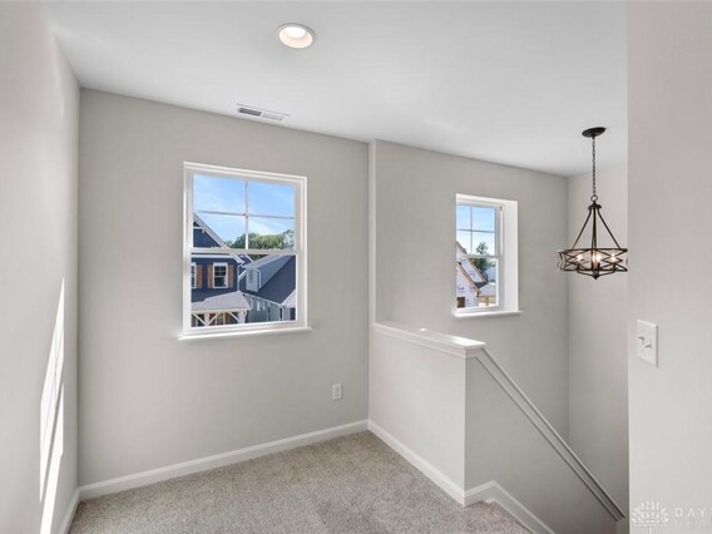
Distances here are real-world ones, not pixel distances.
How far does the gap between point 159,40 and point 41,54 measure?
0.48 metres

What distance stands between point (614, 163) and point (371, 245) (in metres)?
2.67

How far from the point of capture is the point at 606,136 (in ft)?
9.89

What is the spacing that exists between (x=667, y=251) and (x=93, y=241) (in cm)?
274

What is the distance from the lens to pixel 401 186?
10.7 ft

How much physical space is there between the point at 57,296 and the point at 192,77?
4.44ft

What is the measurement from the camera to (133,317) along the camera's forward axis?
2.43 meters

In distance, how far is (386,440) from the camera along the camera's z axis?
2.89 m

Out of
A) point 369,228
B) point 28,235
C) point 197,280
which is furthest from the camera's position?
point 369,228

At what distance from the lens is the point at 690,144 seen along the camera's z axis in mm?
949

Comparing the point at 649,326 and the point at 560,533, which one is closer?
the point at 649,326

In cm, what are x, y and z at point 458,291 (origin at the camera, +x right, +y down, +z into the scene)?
(103, 24, 381)

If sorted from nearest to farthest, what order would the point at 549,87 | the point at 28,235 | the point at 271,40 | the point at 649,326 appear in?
the point at 649,326 → the point at 28,235 → the point at 271,40 → the point at 549,87

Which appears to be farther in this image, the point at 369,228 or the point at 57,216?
the point at 369,228

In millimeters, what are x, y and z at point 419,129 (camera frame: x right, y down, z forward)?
(493, -1059, 2950)

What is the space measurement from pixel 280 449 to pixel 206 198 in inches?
73.5

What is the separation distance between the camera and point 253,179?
9.44 ft

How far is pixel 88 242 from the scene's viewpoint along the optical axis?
232cm

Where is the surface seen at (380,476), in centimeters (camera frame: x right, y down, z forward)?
(16, 134, 244)

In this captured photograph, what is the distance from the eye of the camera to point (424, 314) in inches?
133

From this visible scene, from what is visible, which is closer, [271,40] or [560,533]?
[271,40]

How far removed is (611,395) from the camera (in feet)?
12.7

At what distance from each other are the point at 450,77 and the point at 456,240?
180 centimetres
